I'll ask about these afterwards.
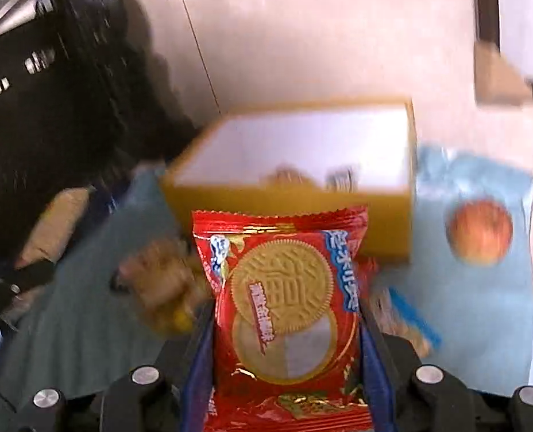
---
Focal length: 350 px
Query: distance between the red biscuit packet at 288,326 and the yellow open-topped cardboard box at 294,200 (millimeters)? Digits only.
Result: 300
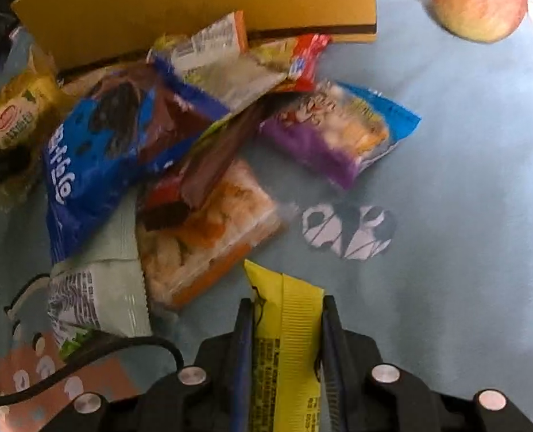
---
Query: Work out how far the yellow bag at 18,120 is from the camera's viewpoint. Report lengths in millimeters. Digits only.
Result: 211
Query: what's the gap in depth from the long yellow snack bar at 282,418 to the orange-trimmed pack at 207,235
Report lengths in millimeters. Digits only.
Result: 70
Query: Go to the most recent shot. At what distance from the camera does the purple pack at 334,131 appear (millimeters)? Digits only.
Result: 185
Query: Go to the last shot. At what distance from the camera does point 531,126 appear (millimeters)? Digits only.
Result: 177
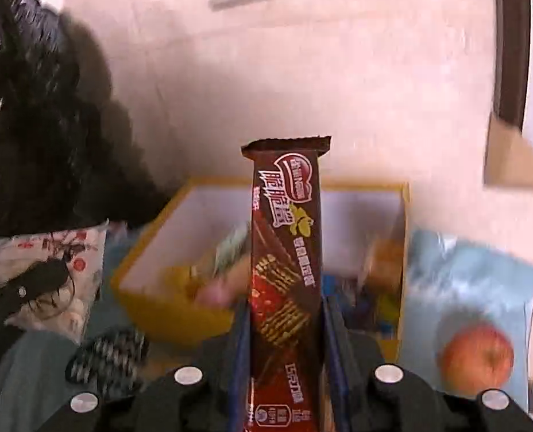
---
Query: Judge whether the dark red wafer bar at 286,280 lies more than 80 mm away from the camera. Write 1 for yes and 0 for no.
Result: 1
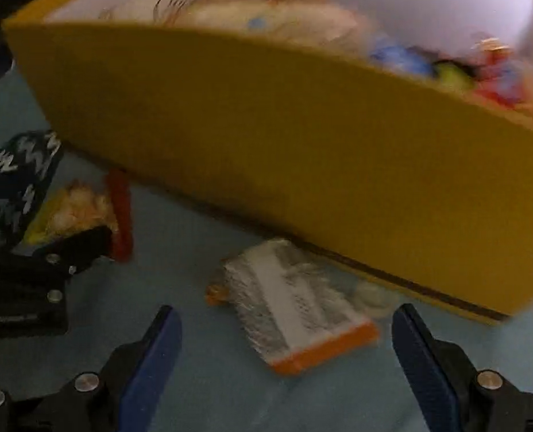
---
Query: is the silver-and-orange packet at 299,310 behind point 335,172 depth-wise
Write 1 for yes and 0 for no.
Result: 1
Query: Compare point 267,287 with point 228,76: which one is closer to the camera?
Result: point 228,76
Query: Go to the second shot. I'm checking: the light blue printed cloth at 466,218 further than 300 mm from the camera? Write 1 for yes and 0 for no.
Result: 0
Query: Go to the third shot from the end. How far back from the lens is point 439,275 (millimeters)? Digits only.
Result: 156
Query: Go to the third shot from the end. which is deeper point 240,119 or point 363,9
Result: point 363,9
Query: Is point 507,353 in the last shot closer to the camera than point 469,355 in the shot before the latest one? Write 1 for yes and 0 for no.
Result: 1
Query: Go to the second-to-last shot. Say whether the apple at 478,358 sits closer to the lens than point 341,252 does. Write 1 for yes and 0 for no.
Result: 1
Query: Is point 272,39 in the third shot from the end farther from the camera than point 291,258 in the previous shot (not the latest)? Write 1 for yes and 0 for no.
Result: 1
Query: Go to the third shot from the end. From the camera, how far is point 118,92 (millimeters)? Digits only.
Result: 166
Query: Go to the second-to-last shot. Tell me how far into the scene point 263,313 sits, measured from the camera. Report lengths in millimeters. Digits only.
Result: 113
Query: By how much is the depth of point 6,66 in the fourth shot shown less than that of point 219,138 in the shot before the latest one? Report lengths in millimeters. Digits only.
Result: 198
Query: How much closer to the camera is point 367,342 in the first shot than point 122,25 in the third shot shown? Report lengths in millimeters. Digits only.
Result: 358
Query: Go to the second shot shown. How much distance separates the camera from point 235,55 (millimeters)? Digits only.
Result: 226
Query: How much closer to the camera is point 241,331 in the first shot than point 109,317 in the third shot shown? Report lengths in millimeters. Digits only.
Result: 400
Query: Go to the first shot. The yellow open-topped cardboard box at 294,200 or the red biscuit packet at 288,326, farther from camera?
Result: yellow open-topped cardboard box
